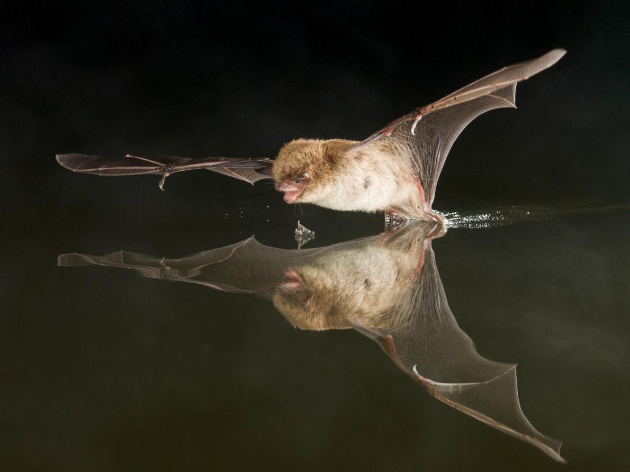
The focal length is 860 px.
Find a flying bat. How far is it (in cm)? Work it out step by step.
Position in the image: (355, 162)
Edge pixels: (64, 166), (563, 53)
Size in pixels = √((563 − 64)² + (166 − 53)²) = 512 px
True size ≈ 18.5 cm
Depth = focal length × true size ÷ size in pixels = 860 × 18.5 ÷ 512 = 31.1 cm
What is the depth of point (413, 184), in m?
0.328
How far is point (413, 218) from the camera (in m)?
0.345
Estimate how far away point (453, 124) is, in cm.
31.8
